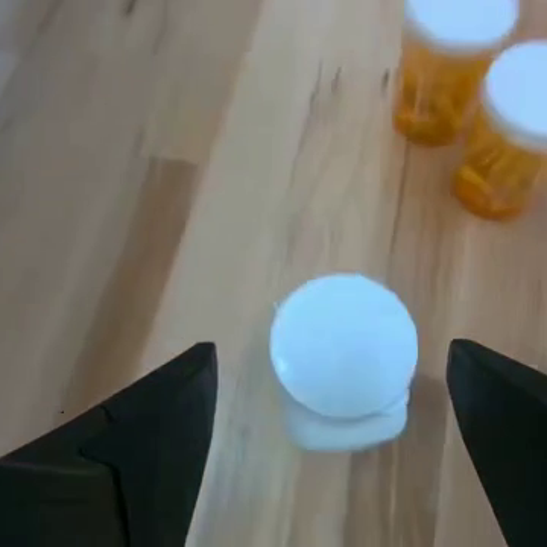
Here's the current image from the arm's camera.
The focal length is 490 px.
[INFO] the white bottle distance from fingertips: 1.8 centimeters.
